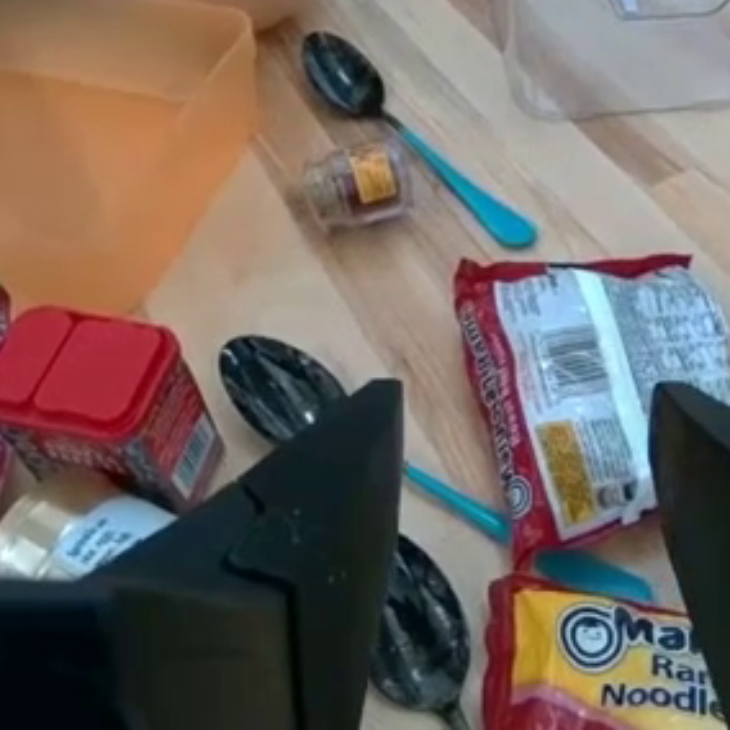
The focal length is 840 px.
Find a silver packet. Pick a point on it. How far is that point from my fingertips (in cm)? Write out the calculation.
Where the fingertips would meet: pixel (529, 414), depth: about 10.9 cm
Silver packet: pixel (579, 384), depth: about 33.3 cm
Ahead = object depth - fingertip depth = 33.3 - 10.9 = 22.4 cm
Right of the fingertips: about 4.1 cm
Down from the fingertips: about 2.6 cm
Straight-line distance = sqrt(ahead^2 + right^2 + down^2) = sqrt(22.4^2 + 4.1^2 + 2.6^2) = 22.9 cm
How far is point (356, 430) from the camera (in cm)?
8.8
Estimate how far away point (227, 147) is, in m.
0.476
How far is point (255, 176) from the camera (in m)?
0.479
